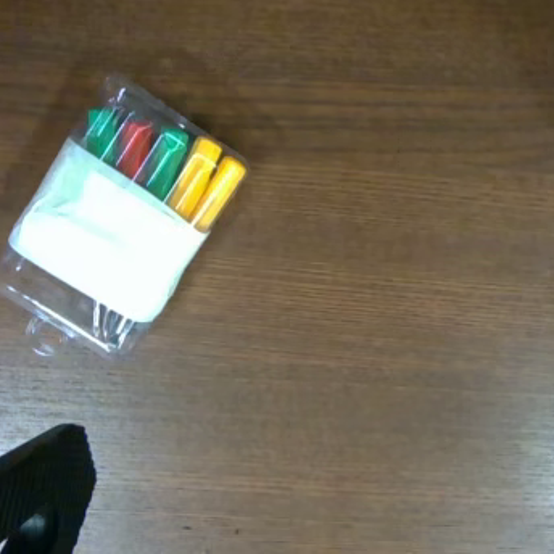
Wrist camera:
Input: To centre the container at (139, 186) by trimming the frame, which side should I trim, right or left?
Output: Right.
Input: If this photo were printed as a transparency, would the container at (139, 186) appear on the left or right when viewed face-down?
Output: Right.
